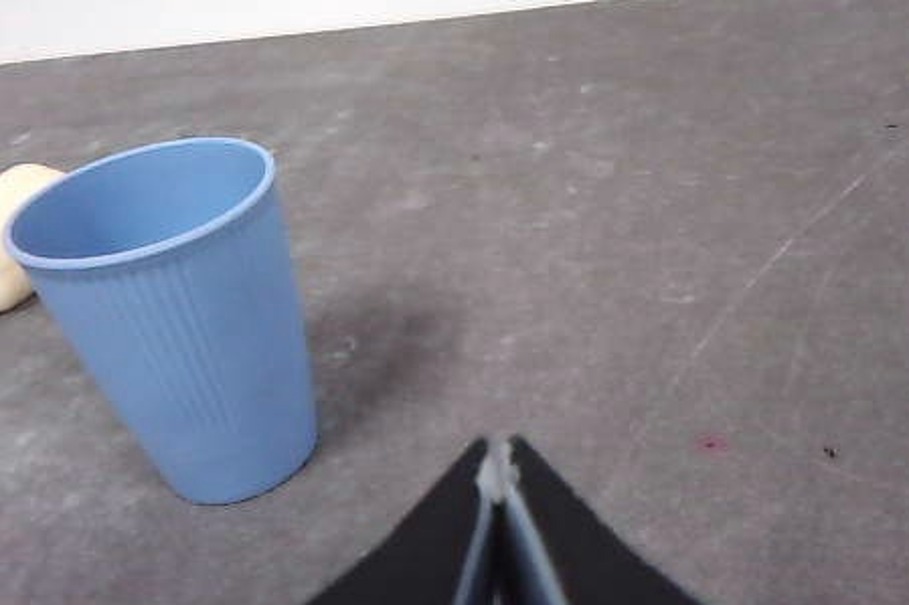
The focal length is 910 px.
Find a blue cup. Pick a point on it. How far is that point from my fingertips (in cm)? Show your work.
Where the fingertips would meet: at (499, 460), depth ~ 13.4 cm
Blue cup: at (152, 251), depth ~ 24.9 cm
Ahead = object depth - fingertip depth = 24.9 - 13.4 = 11.5 cm
Right of the fingertips ~ -9.4 cm
Down from the fingertips ~ -3.5 cm
Total distance = sqrt(ahead**2 + right**2 + down**2) = sqrt(11.5**2 + (-9.4)**2 + (-3.5)**2) = 15.3 cm
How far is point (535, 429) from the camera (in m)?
0.319
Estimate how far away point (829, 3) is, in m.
0.635
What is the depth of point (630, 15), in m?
0.690
